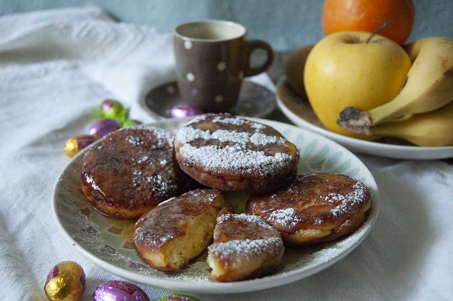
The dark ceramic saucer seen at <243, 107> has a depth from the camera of 65.2 cm.
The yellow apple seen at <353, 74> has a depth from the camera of 53.3 cm.
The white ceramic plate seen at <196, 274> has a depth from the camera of 41.2 cm.
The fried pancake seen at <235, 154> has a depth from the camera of 45.8 cm.
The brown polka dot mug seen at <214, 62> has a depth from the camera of 60.2 cm.
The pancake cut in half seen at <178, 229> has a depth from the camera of 42.2 cm.
